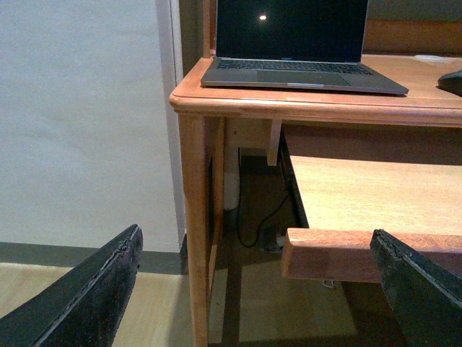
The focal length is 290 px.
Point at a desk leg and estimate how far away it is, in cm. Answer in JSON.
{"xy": [193, 129], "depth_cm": 41.0}
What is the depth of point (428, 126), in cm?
37.9
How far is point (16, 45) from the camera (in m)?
0.614
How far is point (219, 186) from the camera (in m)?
1.022
